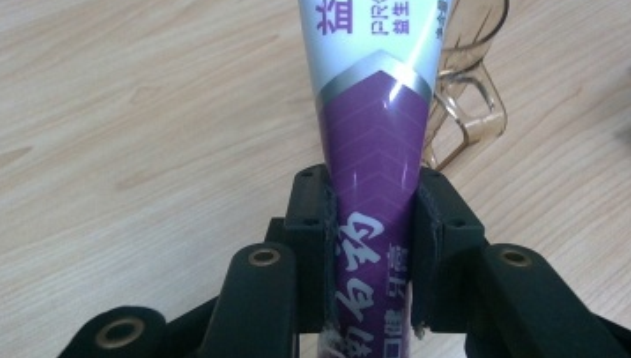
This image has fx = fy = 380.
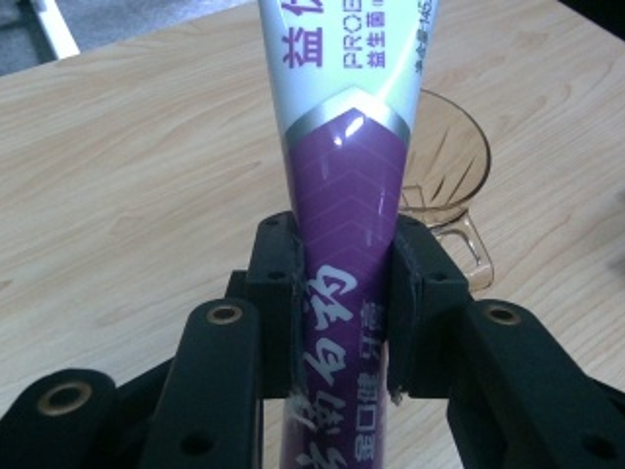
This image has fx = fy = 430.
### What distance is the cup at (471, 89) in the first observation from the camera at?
roughly 16.1 centimetres

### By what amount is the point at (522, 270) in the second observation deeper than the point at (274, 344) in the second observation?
roughly 20.0 centimetres

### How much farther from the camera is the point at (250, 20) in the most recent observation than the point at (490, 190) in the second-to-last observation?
17.3 centimetres

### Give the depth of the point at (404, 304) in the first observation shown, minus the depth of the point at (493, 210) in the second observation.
-21.2 centimetres

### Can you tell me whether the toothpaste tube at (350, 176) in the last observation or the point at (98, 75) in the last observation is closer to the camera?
the toothpaste tube at (350, 176) in the last observation

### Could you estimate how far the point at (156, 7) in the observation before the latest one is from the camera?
roughly 29.7 centimetres

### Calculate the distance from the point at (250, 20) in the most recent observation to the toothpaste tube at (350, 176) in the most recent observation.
roughly 38.2 centimetres

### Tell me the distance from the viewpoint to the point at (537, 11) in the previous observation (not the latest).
roughly 30.5 centimetres

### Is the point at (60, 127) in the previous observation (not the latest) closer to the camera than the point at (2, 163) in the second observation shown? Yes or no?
yes

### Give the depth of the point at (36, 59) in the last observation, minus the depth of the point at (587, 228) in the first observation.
104.5 centimetres

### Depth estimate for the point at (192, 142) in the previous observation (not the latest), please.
roughly 24.4 centimetres

